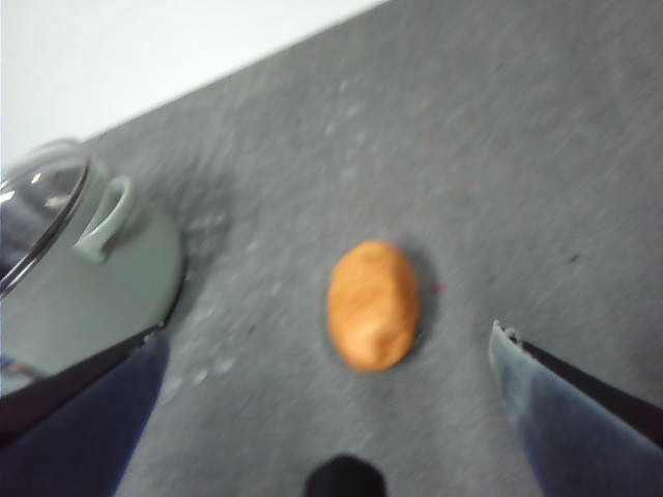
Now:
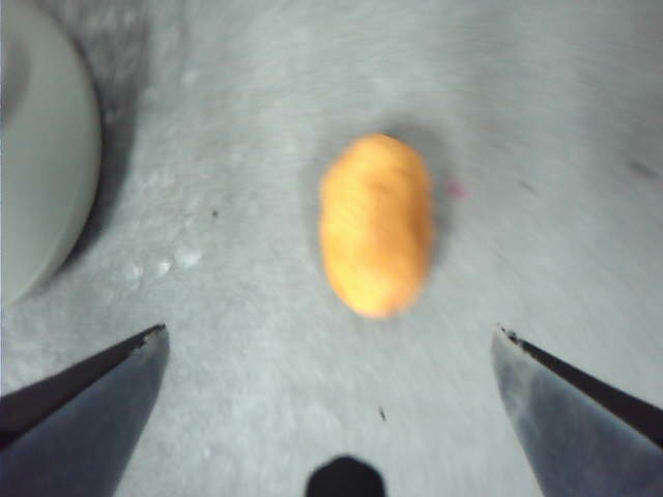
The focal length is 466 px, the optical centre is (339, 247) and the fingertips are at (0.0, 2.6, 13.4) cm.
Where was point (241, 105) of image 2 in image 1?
[286, 257]
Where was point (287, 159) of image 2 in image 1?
[313, 285]
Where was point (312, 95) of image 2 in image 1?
[336, 243]
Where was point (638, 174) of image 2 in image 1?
[574, 262]
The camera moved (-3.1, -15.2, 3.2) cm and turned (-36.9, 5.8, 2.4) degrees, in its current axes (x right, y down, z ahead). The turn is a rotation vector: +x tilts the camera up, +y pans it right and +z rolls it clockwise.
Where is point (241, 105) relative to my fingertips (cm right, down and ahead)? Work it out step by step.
Same point in image 1: (286, 257)
Lens distortion: small
Without the rotation = (286, 257) rotated by (36.9, -5.8, -2.4) degrees = (211, -87)
Disparity in y = -87 − 105 = -192 px
Pixels from centre = -87 − 247 = -334 px
Depth = (focal length × move down − pixels from centre × move ahead) / disparity = (466 × (-15.2) − (-334) × 3.2) / (-192) = (-7083.2 − (-1068.8)) / (-192) = -6014.4 / (-192) = 31.3 cm
Right of the camera = (x − centre x) × depth / focal length = (241 − 339) × 31.3 / 466 = -6.6 cm
Down from the camera = (y − centre y) × depth / focal length = (105 − 247) × 31.3 / 466 = -9.5 cm
Offset = (right, down, depth) − fingertips = (-6.6, -9.5, 31.3) − (0.0, 2.6, 13.4) = (-6.6, -12.1, 17.9) cm
Between the fingers? no
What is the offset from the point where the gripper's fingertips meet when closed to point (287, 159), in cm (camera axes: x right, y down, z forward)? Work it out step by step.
Same point in image 1: (313, 285)
Lens distortion: small
Without the rotation = (313, 285) rotated by (36.9, -5.8, -2.4) degrees = (249, -46)
Disparity in y = -46 − 159 = -205 px
Pixels from centre = -46 − 247 = -293 px
Depth = (focal length × move down − pixels from centre × move ahead) / disparity = (466 × (-15.2) − (-293) × 3.2) / (-205) = (-7083.2 − (-937.6)) / (-205) = -6145.6 / (-205) = 30.0 cm
Right of the camera = (x − centre x) × depth / focal length = (287 − 339) × 30.0 / 466 = -3.3 cm
Down from the camera = (y − centre y) × depth / focal length = (159 − 247) × 30.0 / 466 = -5.7 cm
Offset = (right, down, depth) − fingertips = (-3.3, -5.7, 30.0) − (0.0, 2.6, 13.4) = (-3.3, -8.3, 16.6) cm
Between the fingers? no
